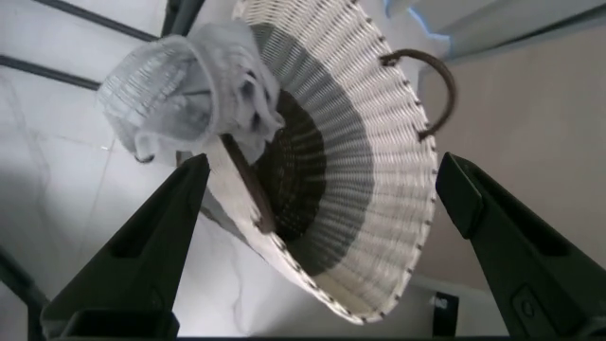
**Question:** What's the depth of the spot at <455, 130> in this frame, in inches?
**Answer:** 42.1 inches

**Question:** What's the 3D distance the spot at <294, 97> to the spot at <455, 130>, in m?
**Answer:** 0.677 meters

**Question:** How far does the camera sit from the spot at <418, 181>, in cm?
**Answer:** 51.7 centimeters

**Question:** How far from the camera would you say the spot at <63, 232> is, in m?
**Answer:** 0.613 meters

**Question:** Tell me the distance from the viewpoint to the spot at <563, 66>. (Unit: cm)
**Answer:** 85.0 centimeters

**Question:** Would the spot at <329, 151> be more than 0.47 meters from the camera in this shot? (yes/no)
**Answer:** yes

